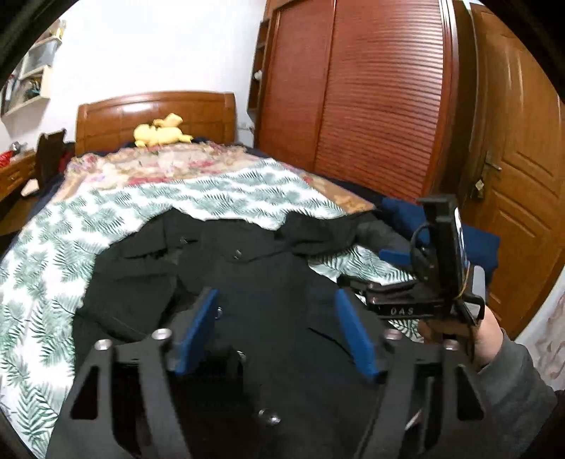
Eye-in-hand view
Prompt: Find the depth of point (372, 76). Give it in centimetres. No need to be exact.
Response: About 70 cm.

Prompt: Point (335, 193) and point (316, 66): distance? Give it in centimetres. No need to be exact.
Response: Estimated: 83 cm.

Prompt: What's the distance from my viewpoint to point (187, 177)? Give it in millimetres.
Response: It's about 917 mm away.

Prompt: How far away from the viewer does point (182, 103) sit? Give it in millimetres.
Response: Looks like 1402 mm.

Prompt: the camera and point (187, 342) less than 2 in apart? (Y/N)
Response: N

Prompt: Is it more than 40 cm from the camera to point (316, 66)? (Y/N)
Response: Y

